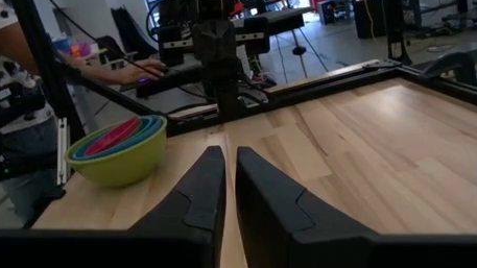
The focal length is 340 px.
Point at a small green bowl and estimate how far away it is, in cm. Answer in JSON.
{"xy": [116, 170], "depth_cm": 55.0}
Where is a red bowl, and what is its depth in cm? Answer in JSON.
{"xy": [123, 130], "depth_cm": 61.9}
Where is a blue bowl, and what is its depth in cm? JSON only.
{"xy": [150, 121], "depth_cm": 62.4}
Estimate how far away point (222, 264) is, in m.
0.355
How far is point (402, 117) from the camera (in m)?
0.547
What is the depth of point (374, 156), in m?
0.464
